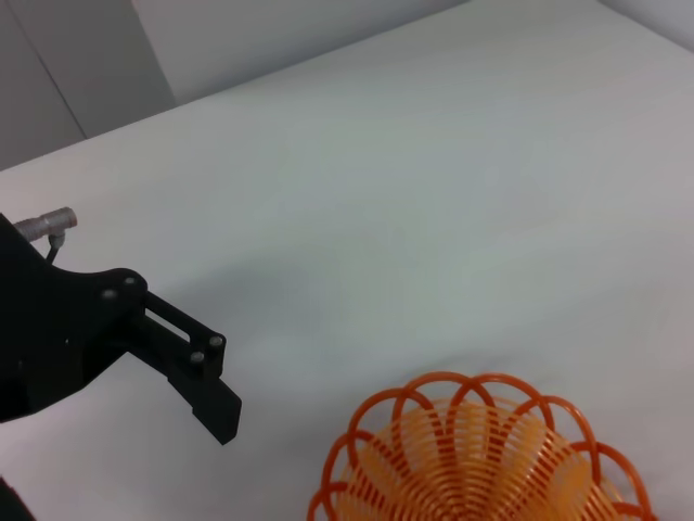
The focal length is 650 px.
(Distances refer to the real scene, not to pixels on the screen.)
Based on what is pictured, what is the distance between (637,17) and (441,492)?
48.3 centimetres

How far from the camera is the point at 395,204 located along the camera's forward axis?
0.461 metres

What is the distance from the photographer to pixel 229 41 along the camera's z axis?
0.663 meters

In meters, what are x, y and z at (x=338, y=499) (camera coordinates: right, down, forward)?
(-0.006, 0.100, 0.278)

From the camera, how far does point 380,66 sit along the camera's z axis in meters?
0.614

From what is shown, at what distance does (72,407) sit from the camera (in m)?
0.388

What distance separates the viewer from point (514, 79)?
1.786 feet

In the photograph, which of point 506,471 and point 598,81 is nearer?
point 506,471

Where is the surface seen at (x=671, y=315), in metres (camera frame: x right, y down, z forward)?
(0.164, 0.027, 0.343)

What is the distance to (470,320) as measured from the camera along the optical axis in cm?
37.0

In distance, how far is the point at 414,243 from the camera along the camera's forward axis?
42.6cm

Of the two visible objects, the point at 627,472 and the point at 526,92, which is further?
the point at 526,92

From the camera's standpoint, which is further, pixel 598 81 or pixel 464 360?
pixel 598 81

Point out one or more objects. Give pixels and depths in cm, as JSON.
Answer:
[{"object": "basket", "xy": [476, 457], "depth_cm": 27.9}]

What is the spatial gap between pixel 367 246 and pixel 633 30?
318 mm

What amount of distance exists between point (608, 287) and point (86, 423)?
303mm

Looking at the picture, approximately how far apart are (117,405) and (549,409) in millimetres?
242

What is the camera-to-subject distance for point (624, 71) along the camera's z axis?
51.8cm
